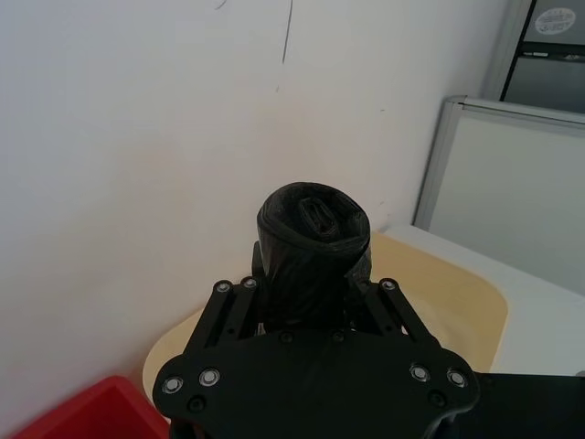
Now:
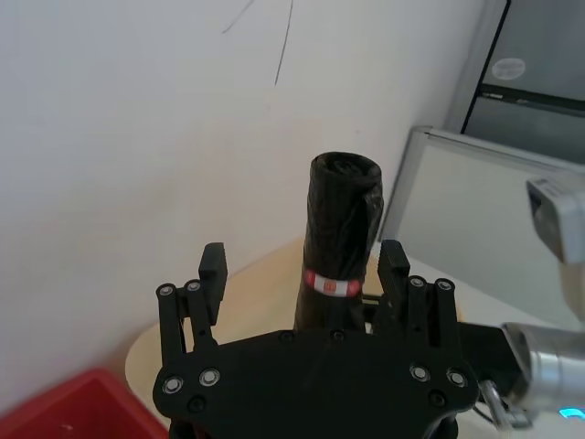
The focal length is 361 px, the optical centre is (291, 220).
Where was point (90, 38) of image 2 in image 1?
[63, 31]
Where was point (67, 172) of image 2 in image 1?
[57, 179]
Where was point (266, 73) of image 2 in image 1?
[270, 52]
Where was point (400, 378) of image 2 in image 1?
on the gripper
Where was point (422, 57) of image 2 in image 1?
[451, 18]
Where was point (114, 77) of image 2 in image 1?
[97, 72]
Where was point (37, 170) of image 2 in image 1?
[25, 179]
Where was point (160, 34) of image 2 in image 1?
[143, 19]
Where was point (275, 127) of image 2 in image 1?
[286, 111]
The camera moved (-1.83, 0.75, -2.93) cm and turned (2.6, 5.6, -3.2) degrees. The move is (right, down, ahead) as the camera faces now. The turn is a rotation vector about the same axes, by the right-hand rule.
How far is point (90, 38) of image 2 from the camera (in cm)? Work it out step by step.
Same point in image 1: (63, 31)
Lens distortion: small
With the camera's turn undone = (63, 31) rotated by (-2.6, -5.6, 3.2) degrees = (28, 26)
Disparity in x = 28 − 90 = -62 px
Pixels from centre = 28 − 291 = -263 px
Depth = (focal length × move right − pixels from centre × move ahead) / disparity = (361 × (-1.83) − (-263) × (-2.93)) / (-62) = (-660.63 − 770.59) / (-62) = -1431.22 / (-62) = 23.1 cm
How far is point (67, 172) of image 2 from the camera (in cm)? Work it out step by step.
Same point in image 1: (57, 179)
Lens distortion: small
With the camera's turn undone = (57, 179) rotated by (-2.6, -5.6, 3.2) degrees = (7, 178)
Disparity in x = 7 − 67 = -60 px
Pixels from centre = 7 − 291 = -284 px
Depth = (focal length × move right − pixels from centre × move ahead) / disparity = (361 × (-1.83) − (-284) × (-2.93)) / (-60) = (-660.63 − 832.12) / (-60) = -1492.75 / (-60) = 24.9 cm
